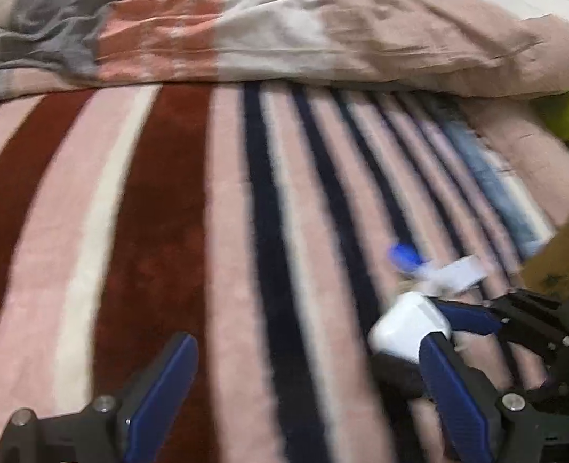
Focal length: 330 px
Let me check the distance from point (515, 69) to point (91, 295). (in cm) Roughly is fine. Answer in JSON.
=> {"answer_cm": 73}
Tell me the distance between point (57, 424) and point (298, 460). (in cm) Roughly is fine. Answer in JSON.
=> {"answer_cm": 14}
What margin of depth does point (515, 69) have over point (57, 424)? (in cm) Roughly is fine. Answer in JSON.
=> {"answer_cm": 41}
